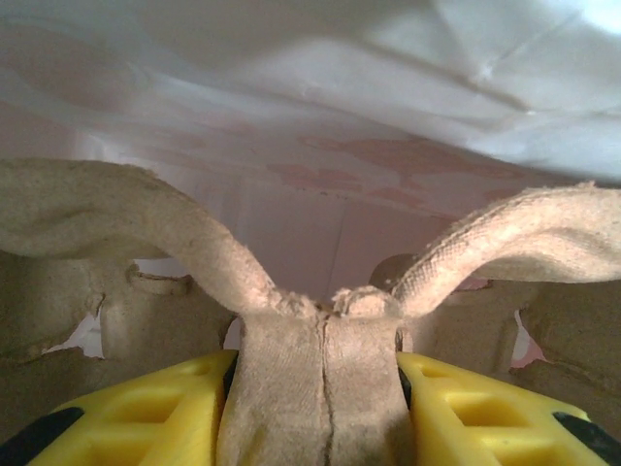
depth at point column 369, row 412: 61 mm
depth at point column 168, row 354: 102 mm
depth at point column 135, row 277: 101 mm
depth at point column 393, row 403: 63 mm
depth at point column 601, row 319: 101 mm
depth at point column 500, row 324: 111 mm
